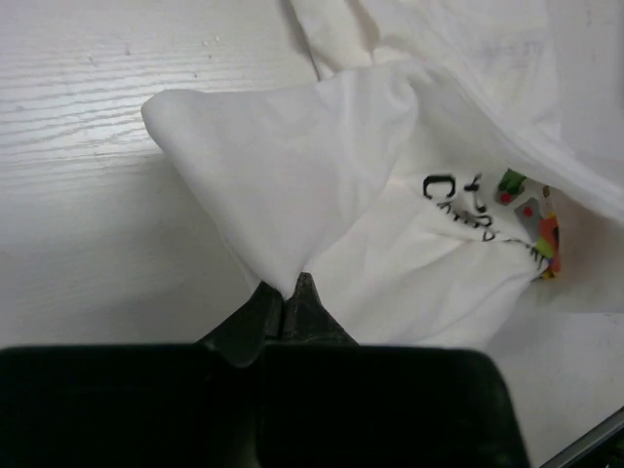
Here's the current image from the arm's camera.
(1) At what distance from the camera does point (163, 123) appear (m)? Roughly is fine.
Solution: 0.16 m from the camera.
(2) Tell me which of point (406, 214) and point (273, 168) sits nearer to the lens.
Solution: Point (273, 168).
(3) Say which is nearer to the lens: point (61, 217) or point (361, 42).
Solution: It's point (61, 217).
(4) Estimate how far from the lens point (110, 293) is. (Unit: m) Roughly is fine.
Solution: 0.21 m from the camera.
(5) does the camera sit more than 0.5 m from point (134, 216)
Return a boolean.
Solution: False
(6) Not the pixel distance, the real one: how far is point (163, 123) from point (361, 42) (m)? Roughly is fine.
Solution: I'd say 0.14 m.
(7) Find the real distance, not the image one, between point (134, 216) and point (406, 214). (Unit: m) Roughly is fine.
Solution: Looks like 0.17 m.
